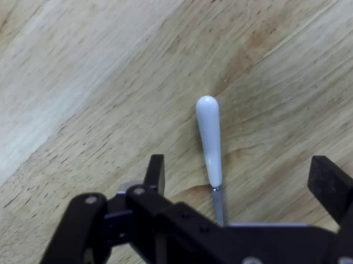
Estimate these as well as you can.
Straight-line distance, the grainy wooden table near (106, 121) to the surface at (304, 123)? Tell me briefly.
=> ~125 millimeters
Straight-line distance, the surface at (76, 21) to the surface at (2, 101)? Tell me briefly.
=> ~70 millimeters
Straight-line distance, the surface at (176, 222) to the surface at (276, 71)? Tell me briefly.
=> ~111 millimeters
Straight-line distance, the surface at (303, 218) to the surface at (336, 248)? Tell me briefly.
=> ~133 millimeters
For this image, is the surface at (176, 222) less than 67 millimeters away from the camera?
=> No
